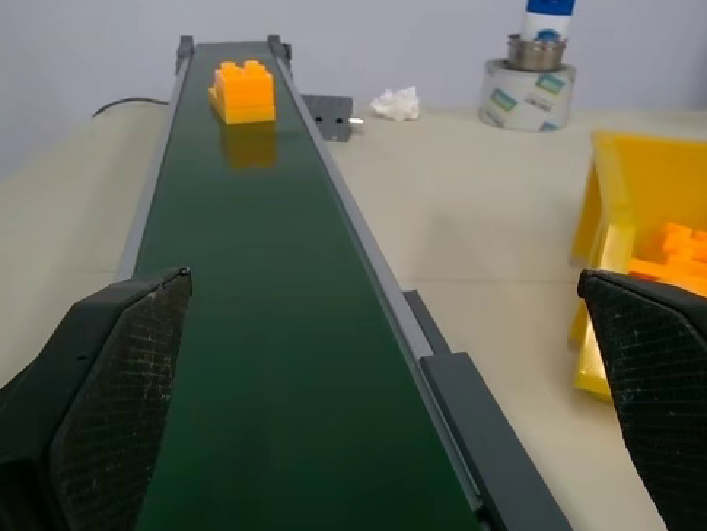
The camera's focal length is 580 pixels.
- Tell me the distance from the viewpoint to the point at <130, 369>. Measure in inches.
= 3.0
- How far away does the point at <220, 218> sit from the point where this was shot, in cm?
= 24.0
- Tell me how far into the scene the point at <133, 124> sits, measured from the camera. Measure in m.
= 0.586
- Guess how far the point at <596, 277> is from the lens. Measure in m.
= 0.100
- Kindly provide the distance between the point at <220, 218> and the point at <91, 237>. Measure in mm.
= 177
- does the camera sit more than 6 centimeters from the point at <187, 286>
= Yep.
